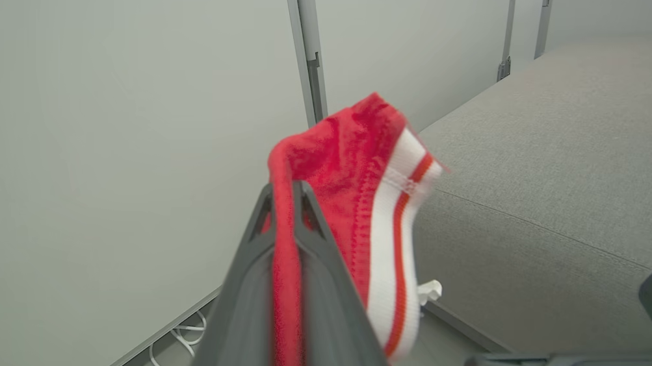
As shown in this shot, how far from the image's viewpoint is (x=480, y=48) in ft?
4.19

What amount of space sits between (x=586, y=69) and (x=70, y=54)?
39.73 inches

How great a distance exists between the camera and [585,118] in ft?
1.82

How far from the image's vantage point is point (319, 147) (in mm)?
105

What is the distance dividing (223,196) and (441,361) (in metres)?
0.53

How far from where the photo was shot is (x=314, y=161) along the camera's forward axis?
0.345ft

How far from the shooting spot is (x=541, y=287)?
42.0cm

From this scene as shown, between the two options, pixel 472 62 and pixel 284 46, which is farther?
pixel 472 62

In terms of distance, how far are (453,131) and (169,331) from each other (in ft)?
2.51

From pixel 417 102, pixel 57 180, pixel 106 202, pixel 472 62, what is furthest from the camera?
pixel 472 62

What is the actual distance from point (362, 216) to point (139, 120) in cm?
52.0

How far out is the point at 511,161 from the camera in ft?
1.63

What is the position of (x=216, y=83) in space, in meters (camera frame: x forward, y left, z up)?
(0.569, 0.203, 0.186)

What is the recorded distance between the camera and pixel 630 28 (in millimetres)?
1099

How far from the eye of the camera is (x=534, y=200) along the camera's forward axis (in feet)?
1.43

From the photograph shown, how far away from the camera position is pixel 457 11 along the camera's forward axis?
3.516 ft

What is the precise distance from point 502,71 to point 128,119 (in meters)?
1.55

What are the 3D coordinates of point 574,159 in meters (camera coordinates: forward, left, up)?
(0.471, -0.346, 0.033)

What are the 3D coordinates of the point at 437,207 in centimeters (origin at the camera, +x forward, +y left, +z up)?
(50.8, -16.8, -3.6)

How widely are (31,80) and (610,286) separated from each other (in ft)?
2.46

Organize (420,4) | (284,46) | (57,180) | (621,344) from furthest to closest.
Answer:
1. (420,4)
2. (284,46)
3. (57,180)
4. (621,344)

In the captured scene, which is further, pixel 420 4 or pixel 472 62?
pixel 472 62

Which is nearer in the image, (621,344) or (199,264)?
(621,344)
